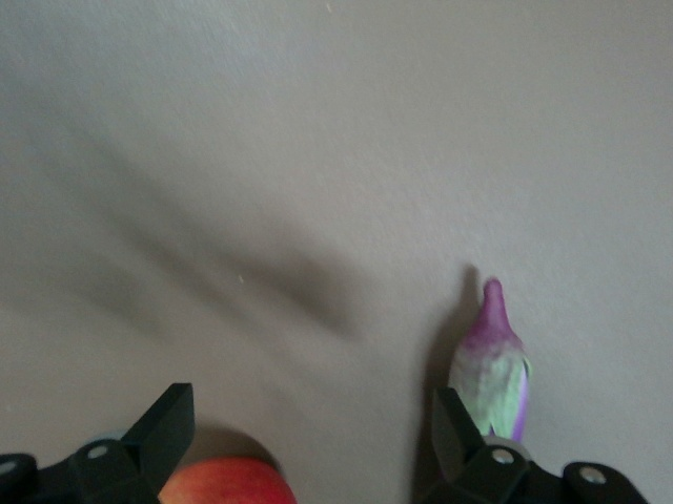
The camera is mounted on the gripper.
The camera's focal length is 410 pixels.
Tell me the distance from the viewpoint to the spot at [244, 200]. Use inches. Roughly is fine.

7 inches.

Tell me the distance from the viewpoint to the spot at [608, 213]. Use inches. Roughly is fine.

8 inches.

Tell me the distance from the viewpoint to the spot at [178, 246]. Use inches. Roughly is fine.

7 inches.

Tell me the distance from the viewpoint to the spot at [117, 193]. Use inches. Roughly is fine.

7 inches.

